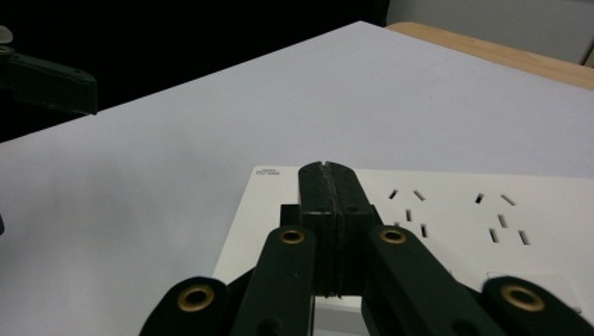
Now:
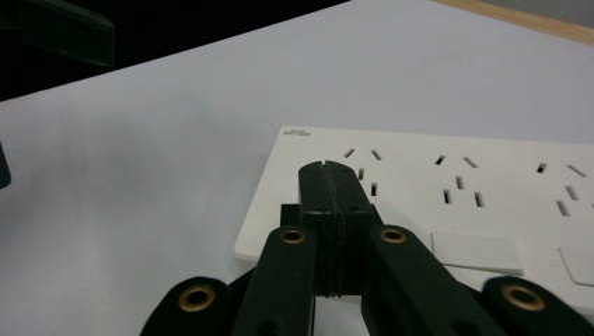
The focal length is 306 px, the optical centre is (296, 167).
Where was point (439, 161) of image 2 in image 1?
[391, 194]
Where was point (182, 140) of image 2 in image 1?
[165, 179]
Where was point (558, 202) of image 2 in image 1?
[489, 228]
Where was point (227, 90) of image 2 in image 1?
[207, 127]
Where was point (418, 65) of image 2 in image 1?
[382, 97]
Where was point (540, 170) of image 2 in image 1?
[477, 199]
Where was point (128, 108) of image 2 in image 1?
[114, 148]
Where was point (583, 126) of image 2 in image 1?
[523, 152]
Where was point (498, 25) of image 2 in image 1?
[454, 56]
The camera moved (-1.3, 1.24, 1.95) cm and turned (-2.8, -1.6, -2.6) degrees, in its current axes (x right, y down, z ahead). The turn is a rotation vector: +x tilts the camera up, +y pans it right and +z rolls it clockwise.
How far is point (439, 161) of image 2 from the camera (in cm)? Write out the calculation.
Match in image 1: (391, 194)
Lens distortion: small
With the camera's turn undone = (391, 194) rotated by (2.8, 1.6, 2.6) degrees = (399, 184)
Shift in x = 399 - 439 = -40 px
Pixels from centre = 399 - 296 = 103 px
Depth = (focal length * move right - pixels from centre * move ahead) / shift = (306 * (-1.3) - 103 * 1.95) / (-40) = (-397.8 - 200.85) / (-40) = -598.65 / (-40) = 15.0 cm
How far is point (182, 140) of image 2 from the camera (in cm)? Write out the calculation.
Match in image 1: (165, 179)
Lens distortion: small
With the camera's turn undone = (165, 179) rotated by (2.8, 1.6, 2.6) degrees = (175, 158)
Shift in y = 158 - 140 = 18 px
Pixels from centre = 158 - 167 = -9 px
Depth = (focal length * move down - pixels from centre * move ahead) / shift = (306 * 1.24 - (-9) * 1.95) / 18 = (379.44 - (-17.55)) / 18 = 396.99 / 18 = 22.1 cm
